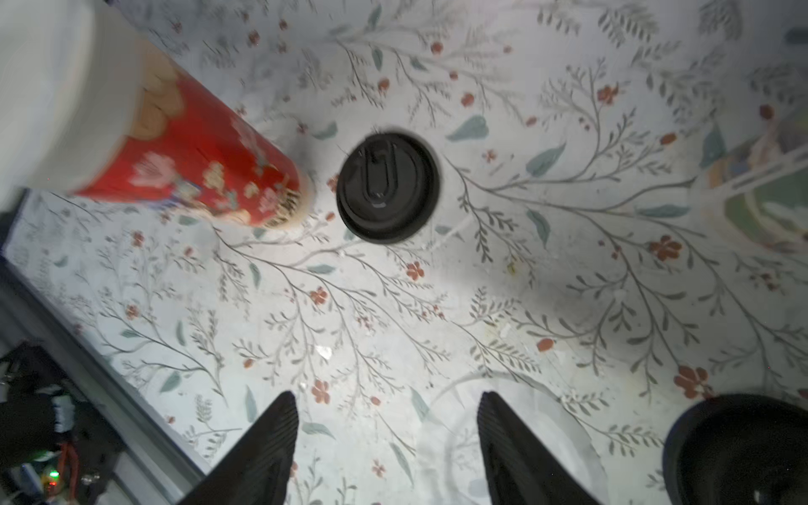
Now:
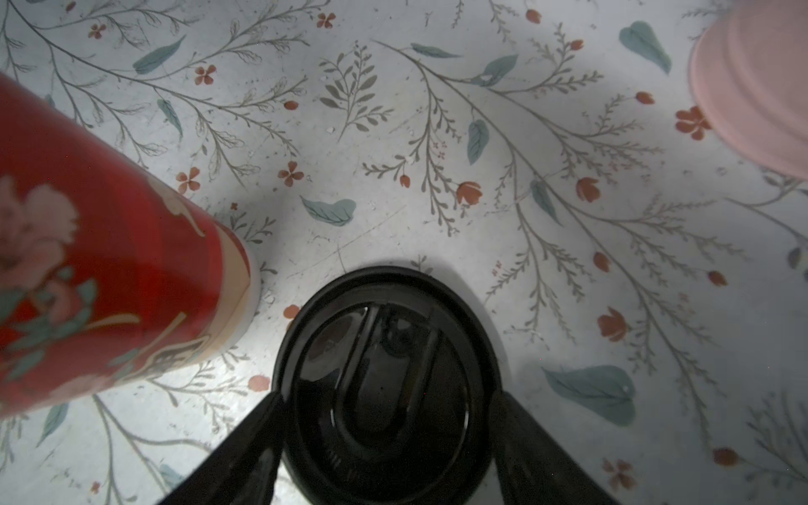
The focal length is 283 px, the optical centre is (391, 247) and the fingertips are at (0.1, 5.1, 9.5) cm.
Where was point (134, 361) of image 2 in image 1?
[280, 190]
